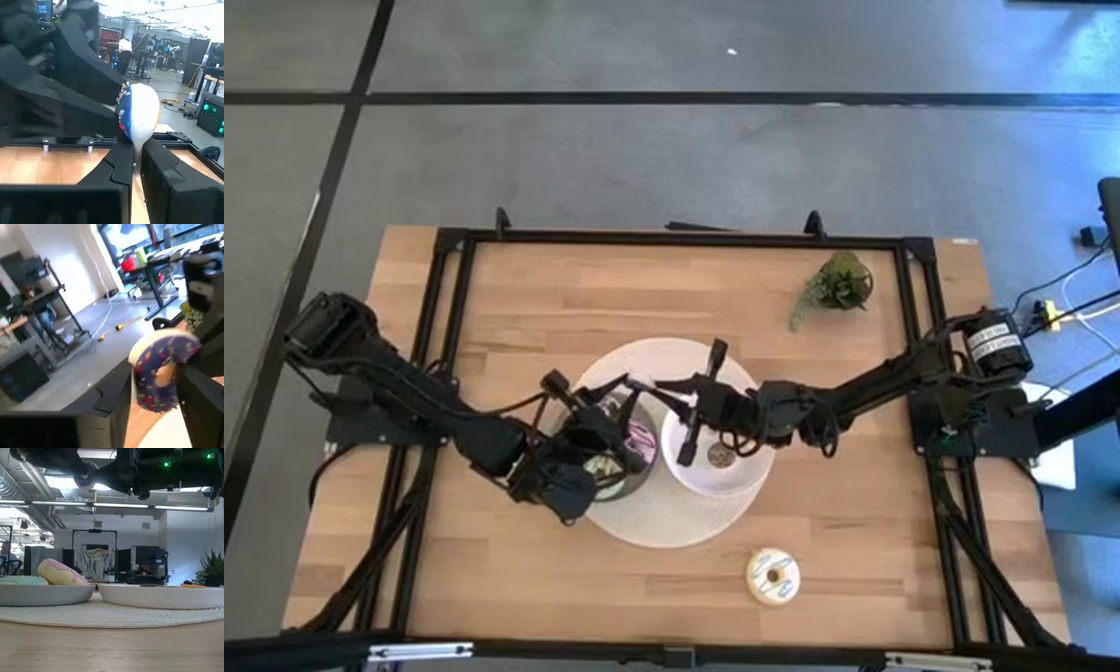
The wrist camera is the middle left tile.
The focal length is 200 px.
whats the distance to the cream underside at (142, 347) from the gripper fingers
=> Distance is 18 mm.
